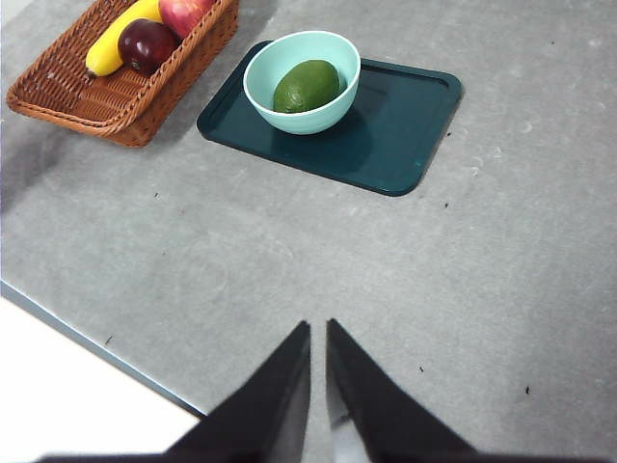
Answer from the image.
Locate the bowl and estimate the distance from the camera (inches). (259,95), 17.7 in
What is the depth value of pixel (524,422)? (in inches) Around 12.0 in.
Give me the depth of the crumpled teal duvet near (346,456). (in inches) There isn't a crumpled teal duvet in this view.
